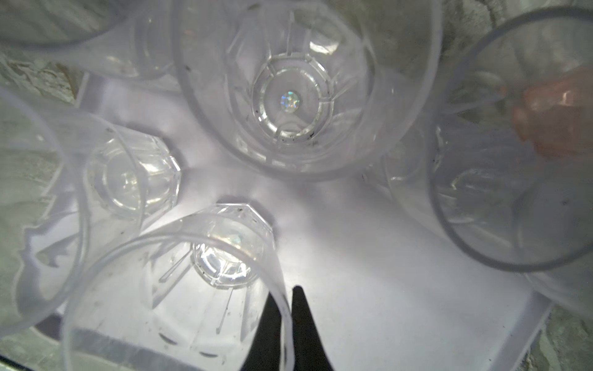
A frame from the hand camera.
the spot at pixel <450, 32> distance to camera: 15 cm
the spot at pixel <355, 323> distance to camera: 17 cm
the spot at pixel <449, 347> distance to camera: 18 cm
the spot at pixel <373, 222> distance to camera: 16 cm
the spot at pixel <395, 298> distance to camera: 17 cm
